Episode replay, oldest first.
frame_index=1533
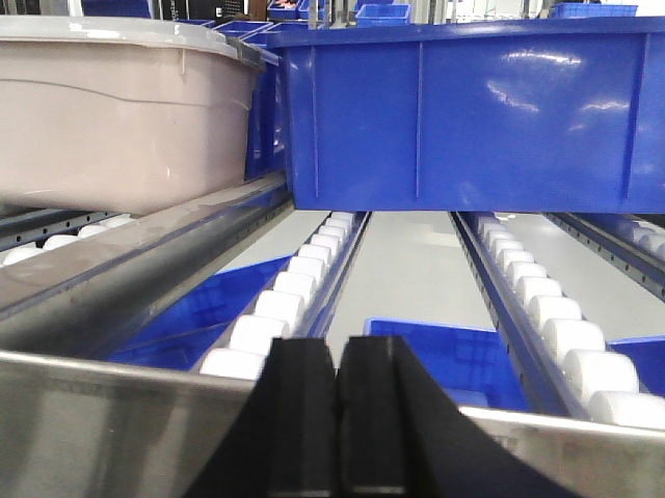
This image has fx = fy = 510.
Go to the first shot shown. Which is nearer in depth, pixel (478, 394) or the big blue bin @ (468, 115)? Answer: the big blue bin @ (468, 115)
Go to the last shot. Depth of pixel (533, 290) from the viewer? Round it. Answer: 0.31 metres
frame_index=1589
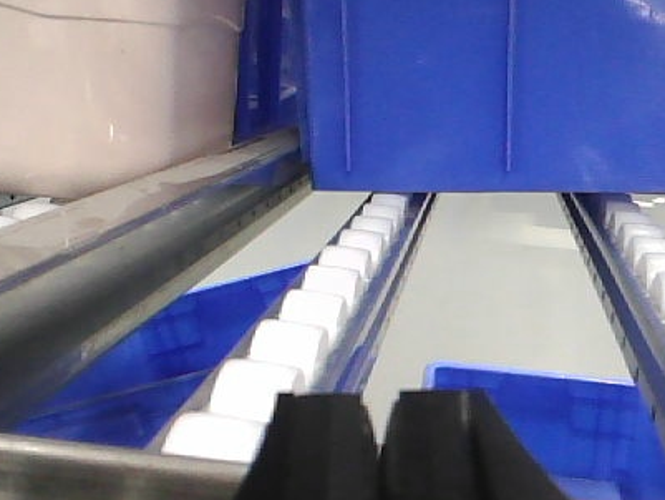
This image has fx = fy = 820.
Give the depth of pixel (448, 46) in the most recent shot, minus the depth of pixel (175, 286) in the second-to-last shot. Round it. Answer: 0.18 metres
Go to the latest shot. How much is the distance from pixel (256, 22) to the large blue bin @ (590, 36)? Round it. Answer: 0.25 metres
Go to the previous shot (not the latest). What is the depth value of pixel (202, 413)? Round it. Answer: 0.14 metres
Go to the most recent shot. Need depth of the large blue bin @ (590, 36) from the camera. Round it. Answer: 0.47 metres
